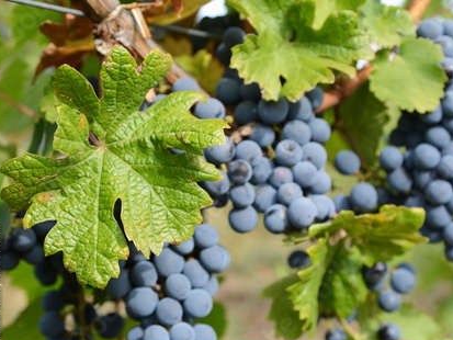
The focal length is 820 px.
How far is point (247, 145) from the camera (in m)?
0.360
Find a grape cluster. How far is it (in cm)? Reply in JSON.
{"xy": [450, 146], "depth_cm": 40.5}
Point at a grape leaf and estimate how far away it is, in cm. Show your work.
Pixel: (115, 168)
Edges: (65, 264), (170, 58)
Span in the image = sqrt((170 - 65)^2 + (264 - 58)^2) = 231 px
Actual span ≈ 9.0 cm
Distance = focal length * actual span / span in the image = 820 * 9.0 / 231 = 31.9 cm
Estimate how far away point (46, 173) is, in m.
0.319
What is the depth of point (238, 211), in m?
0.366
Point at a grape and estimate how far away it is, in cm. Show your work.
Pixel: (273, 111)
Edges: (258, 113), (287, 109)
Span in the image = sqrt((287 - 258)^2 + (113 - 109)^2) = 29 px
Actual span ≈ 1.3 cm
Distance = focal length * actual span / span in the image = 820 * 1.3 / 29 = 36.8 cm
